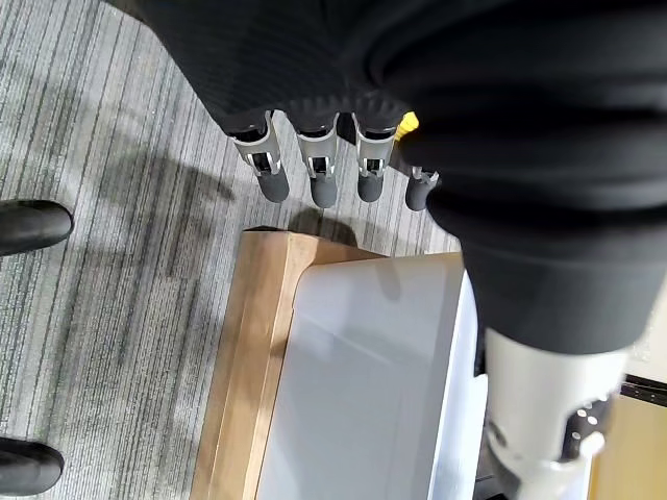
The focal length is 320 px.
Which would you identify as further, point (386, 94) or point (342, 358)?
point (342, 358)

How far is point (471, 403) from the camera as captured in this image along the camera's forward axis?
0.21m

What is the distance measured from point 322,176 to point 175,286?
417 mm

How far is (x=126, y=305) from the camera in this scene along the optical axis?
18.33 inches

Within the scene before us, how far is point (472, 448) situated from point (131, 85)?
59.6cm

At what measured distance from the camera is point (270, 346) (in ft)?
1.39

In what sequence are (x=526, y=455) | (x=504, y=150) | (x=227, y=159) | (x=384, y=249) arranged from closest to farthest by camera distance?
(x=504, y=150) < (x=526, y=455) < (x=227, y=159) < (x=384, y=249)

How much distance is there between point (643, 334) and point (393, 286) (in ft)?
0.80

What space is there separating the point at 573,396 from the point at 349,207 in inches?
27.84

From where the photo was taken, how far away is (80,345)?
1.444 ft

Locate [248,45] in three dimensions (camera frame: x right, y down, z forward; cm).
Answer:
(-1.9, -4.5, 6.6)

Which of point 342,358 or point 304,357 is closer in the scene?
point 342,358

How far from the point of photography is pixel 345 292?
35.8 centimetres

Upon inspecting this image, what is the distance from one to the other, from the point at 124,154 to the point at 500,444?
55.6 cm

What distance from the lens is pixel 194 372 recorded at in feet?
1.70

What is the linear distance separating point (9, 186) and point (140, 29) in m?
0.28

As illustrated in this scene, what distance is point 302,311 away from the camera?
0.41m

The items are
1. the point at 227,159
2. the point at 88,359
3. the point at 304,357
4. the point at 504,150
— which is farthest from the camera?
the point at 227,159

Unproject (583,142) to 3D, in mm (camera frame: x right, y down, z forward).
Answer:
(33, -17, 44)

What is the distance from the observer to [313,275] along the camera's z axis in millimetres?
416

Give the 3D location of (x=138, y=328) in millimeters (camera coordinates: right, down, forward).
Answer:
(-293, 86, 474)

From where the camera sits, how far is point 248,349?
465 mm
